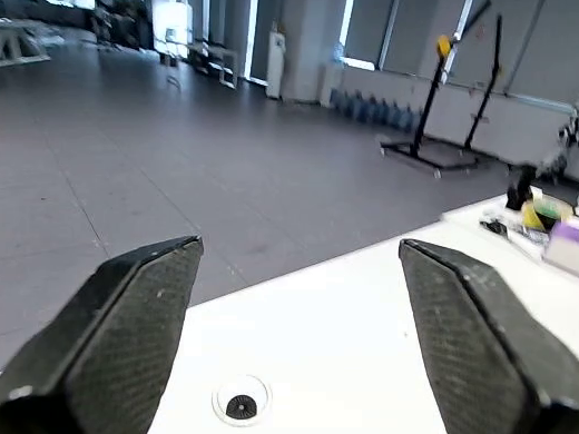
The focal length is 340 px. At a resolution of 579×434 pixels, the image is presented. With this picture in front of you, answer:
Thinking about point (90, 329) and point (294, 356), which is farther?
point (294, 356)

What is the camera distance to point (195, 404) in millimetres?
310

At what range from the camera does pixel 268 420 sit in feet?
1.009

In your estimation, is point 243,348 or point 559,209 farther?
point 559,209

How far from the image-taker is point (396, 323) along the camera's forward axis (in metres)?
0.457

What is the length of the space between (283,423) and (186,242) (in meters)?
0.285

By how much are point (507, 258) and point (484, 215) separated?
0.224 meters

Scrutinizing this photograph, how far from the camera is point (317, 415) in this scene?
1.048 ft

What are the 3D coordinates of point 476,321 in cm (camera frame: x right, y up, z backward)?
(3.4, -1.9, -5.8)

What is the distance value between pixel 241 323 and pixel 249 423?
0.123m

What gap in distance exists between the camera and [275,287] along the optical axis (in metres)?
0.478

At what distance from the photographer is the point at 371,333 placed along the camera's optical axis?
430 millimetres

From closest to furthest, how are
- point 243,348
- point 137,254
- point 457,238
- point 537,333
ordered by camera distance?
point 537,333 → point 137,254 → point 243,348 → point 457,238

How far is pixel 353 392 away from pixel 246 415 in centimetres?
11.5

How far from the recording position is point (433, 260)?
0.076 metres

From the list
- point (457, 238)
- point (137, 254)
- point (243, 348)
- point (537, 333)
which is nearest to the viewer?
point (537, 333)

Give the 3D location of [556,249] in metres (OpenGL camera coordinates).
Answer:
(0.576, -0.071, -0.699)

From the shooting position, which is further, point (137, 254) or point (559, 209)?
point (559, 209)

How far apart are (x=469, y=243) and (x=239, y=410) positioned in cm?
63.2

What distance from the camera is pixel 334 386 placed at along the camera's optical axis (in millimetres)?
350

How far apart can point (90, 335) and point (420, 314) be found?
70mm

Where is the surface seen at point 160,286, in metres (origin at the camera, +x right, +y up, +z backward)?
(-0.029, -0.016, -0.077)

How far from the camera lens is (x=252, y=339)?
0.388 meters
